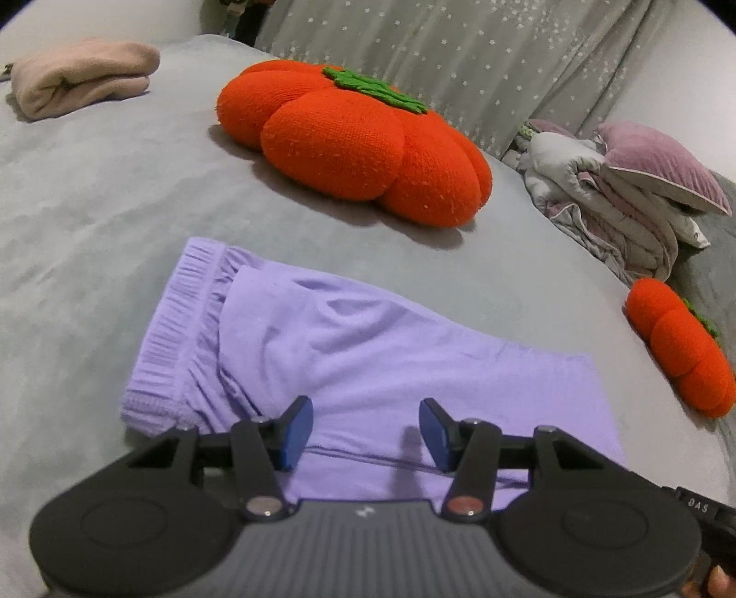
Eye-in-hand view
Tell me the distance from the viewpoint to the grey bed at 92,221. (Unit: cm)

17

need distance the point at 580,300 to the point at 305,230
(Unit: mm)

446

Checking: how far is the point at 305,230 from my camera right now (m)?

0.27

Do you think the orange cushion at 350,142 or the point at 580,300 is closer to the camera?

orange cushion at 350,142

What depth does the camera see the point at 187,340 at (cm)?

13

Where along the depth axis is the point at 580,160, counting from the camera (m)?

0.69

